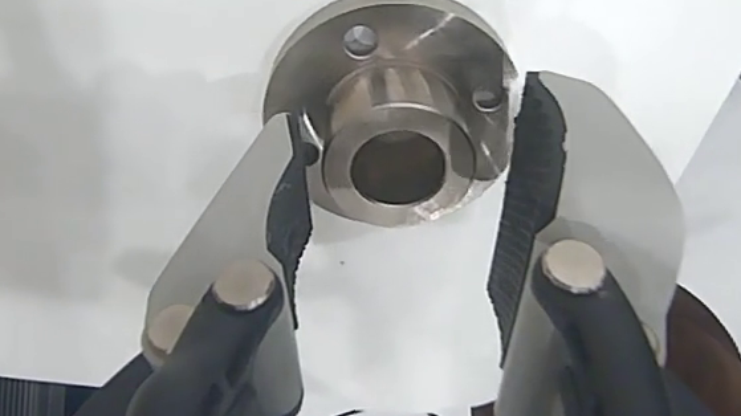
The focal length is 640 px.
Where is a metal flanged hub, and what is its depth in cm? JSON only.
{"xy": [402, 160], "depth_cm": 11.5}
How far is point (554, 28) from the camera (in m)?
0.134
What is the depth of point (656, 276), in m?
0.086
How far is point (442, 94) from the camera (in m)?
0.116
